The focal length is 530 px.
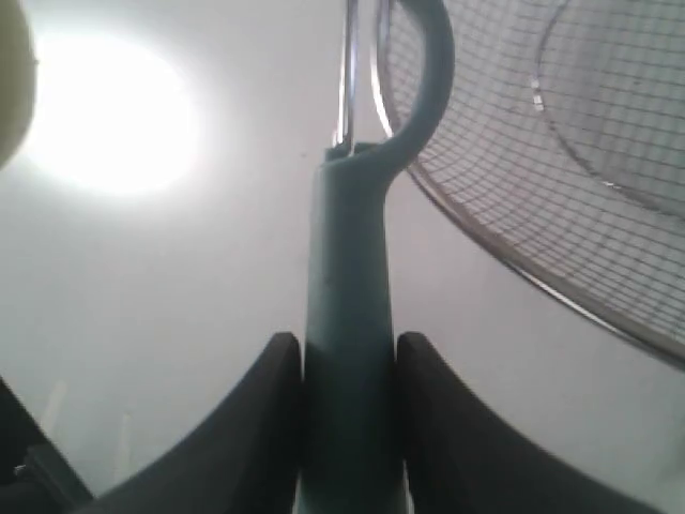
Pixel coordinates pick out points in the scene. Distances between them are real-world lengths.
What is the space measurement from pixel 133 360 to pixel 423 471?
1.171 feet

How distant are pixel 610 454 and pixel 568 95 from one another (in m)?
0.146

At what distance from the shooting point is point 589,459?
203 mm

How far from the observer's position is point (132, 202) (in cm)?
42.2

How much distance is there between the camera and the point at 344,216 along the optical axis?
11.8 centimetres

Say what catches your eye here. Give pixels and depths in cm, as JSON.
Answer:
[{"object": "peeler handle", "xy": [348, 299], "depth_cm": 10.8}]

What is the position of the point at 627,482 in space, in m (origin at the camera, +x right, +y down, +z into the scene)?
(0.105, 0.091, 0.195)

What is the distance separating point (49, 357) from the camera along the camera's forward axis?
0.473 metres

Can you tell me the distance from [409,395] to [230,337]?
0.253m

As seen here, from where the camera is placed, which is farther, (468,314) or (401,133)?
(468,314)

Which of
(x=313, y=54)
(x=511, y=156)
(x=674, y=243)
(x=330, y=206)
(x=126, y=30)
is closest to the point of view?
(x=330, y=206)

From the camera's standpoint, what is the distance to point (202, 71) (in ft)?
1.287

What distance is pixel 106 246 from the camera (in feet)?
1.434

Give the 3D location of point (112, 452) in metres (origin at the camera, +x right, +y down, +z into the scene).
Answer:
(-0.169, 0.161, 0.395)

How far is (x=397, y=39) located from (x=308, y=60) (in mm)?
115

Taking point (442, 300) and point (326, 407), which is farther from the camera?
point (442, 300)

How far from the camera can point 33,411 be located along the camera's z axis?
0.476 m

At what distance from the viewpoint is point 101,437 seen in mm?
408
